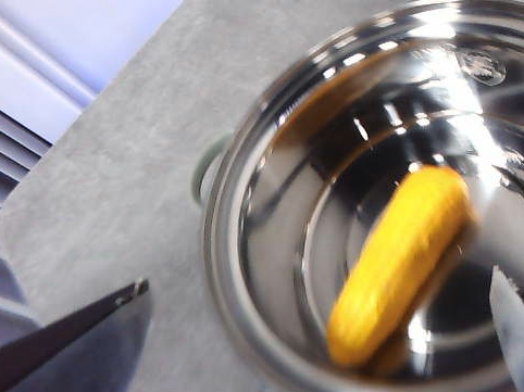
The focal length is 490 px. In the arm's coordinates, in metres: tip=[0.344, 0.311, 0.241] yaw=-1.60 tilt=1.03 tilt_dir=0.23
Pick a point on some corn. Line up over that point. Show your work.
Corn: at (399, 263)
Going straight down, the gripper lands at: (410, 379)
Gap right in the image ≈ -0.009 m
Gap up in the image ≈ 0.074 m
Image right, in the arm's axes = (cos(yaw), sin(yaw)) = (cos(-1.60), sin(-1.60)) = (-0.029, -1.000)
Image up, in the arm's axes = (-sin(yaw), cos(yaw)) = (1.000, -0.029)
Move = gap right · image right + gap up · image up = -0.009 · (-0.029, -1.000) + 0.074 · (1.000, -0.029) = (0.074, 0.007) m
Target = tip + move = (0.344, 0.311) + (0.074, 0.007) = (0.418, 0.318) m
Length of the move = √(0.074² + 0.007²) = 0.074 m
Lined up already (within 0.02 m)? 0.074 ≥ 0.02, so no
